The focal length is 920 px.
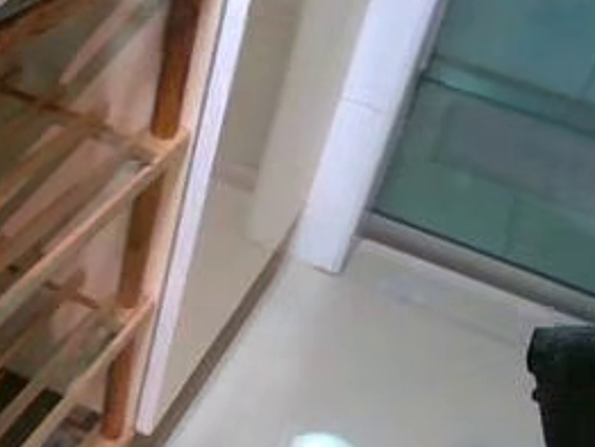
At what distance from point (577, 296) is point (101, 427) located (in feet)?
2.374

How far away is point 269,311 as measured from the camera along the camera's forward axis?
4.025 feet

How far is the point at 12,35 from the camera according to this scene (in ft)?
1.448

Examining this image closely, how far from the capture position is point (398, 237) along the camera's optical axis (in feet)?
4.539

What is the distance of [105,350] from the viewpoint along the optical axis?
0.800 metres

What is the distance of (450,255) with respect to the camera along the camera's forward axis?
1368 millimetres

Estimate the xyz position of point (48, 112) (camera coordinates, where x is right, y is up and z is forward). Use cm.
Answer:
(-18.7, 8.4, 67.6)

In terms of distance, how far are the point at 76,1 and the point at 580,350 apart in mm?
437

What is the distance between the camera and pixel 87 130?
68.4 cm

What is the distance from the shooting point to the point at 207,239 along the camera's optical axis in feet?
2.813

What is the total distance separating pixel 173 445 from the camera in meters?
1.016

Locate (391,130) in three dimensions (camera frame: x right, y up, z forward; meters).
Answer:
(0.113, 0.116, 1.187)

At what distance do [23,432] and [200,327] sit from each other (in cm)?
25.0

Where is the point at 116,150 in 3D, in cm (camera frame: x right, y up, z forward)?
(-14.2, 5.7, 71.0)

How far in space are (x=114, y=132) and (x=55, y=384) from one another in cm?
22.7

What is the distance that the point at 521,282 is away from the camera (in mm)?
1346
